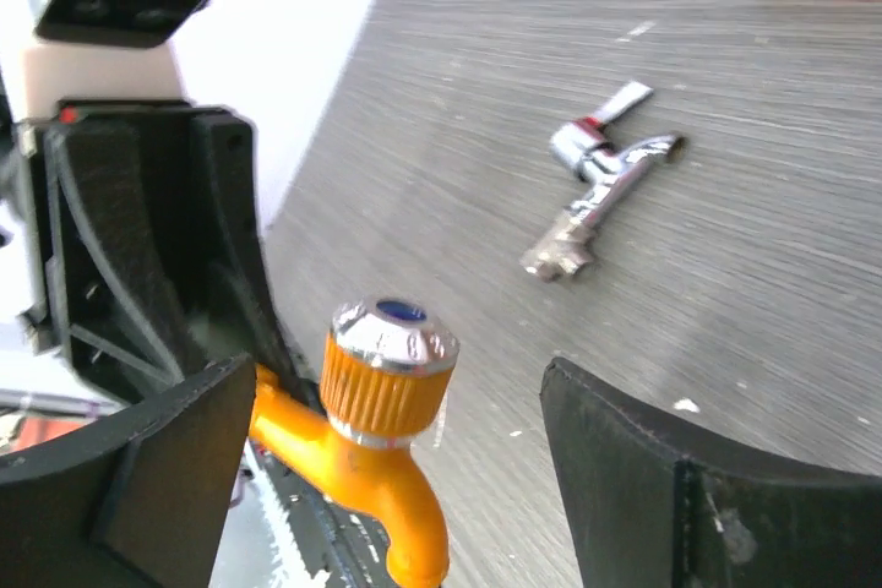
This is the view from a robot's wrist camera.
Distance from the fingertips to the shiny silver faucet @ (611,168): 8.8 inches.
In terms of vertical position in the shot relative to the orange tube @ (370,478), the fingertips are further up.
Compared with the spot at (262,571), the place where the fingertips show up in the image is higher.
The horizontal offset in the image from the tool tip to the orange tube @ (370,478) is 0.3 inches to the left.
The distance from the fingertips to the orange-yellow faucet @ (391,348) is 0.3 inches.
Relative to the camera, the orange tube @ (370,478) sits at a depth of 6.3 inches.
